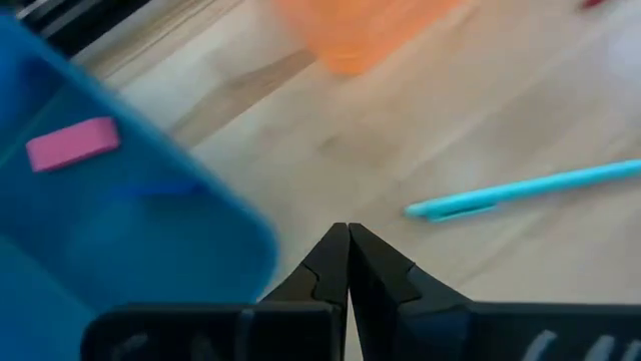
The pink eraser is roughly 0.8 inches across.
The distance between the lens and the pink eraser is 7.3 inches.
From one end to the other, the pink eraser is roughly 2.0 inches.
